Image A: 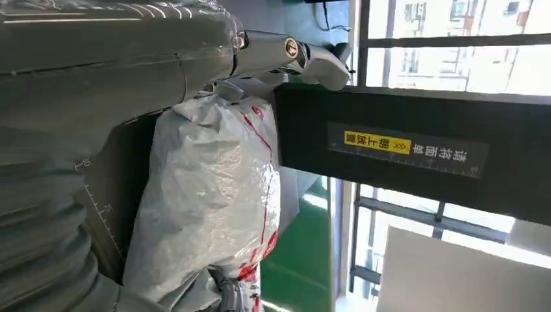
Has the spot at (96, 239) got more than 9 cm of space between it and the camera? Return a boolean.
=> true
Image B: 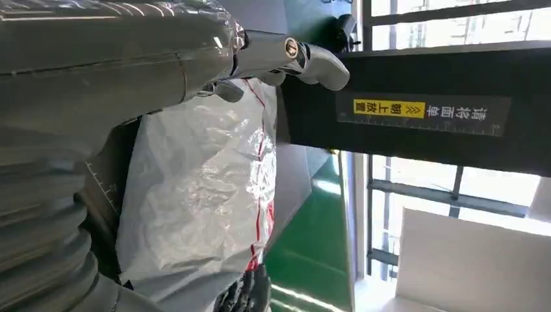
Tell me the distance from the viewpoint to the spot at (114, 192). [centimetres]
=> 20.5 cm
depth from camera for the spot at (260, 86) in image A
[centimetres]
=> 34.8 cm
